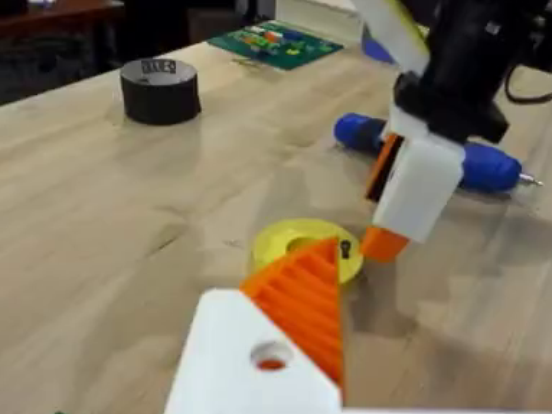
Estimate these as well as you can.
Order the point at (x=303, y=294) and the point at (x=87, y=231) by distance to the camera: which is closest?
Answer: The point at (x=303, y=294).
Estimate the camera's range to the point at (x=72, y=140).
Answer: Around 587 millimetres.
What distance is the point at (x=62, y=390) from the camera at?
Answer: Around 331 millimetres.
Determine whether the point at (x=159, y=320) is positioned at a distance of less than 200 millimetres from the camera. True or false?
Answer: False.
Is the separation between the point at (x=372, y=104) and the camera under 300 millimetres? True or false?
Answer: False.
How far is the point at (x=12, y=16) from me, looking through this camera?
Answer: Around 1251 millimetres.
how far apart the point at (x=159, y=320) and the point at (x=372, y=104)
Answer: Around 455 millimetres.
